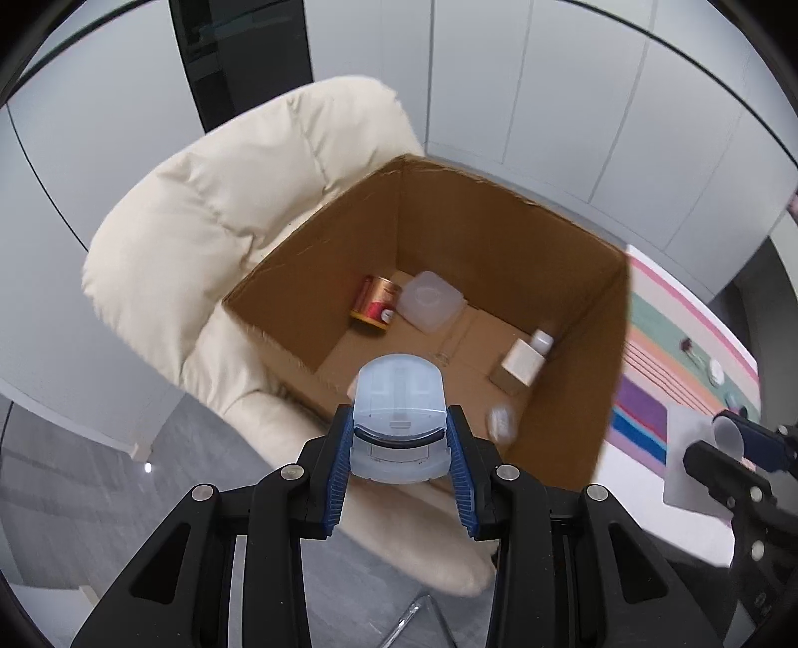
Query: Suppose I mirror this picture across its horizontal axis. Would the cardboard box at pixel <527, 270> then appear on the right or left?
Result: right
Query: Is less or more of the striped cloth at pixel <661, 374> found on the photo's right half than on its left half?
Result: more
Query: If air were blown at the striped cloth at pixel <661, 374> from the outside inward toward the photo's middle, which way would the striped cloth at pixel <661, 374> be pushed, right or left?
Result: left
